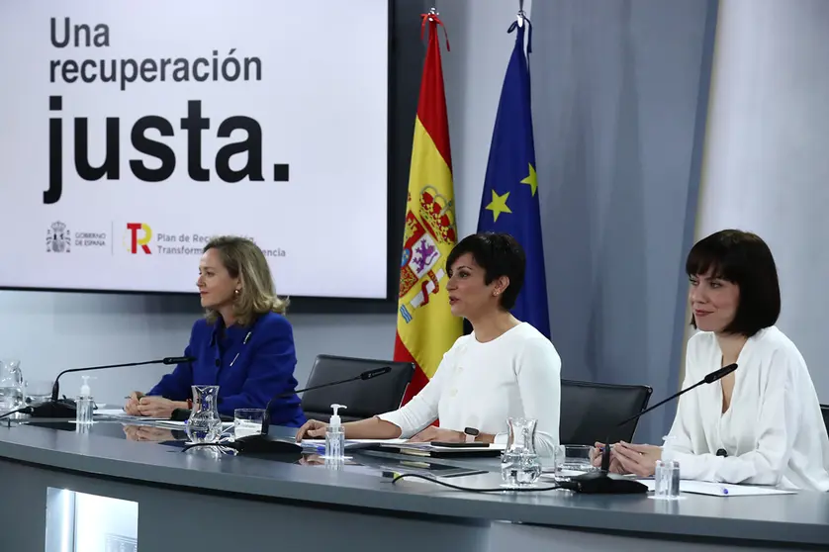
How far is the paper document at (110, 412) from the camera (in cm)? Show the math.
Edges: (93, 413), (125, 412)
Real size ≈ 10.4 cm
Size in pixels = sqrt((125 - 93)^2 + (413 - 412)^2) = 32 px
Focal length ≈ 2120 px
Depth = focal length * real size / size in pixels = 2120 * 10.4 / 32 = 689.0 cm
